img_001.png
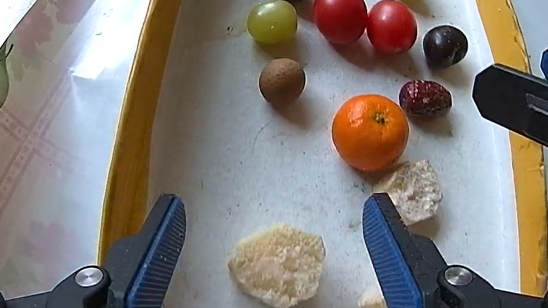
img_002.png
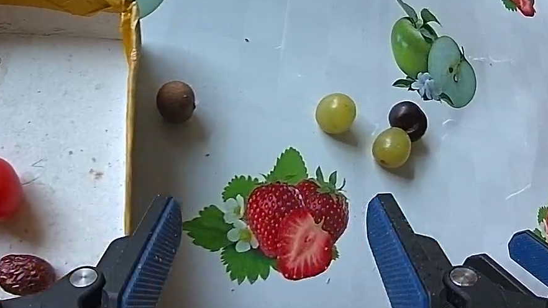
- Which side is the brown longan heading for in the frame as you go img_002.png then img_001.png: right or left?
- Right.
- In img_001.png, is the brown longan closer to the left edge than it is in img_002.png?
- No.
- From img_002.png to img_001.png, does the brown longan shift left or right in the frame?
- Right.
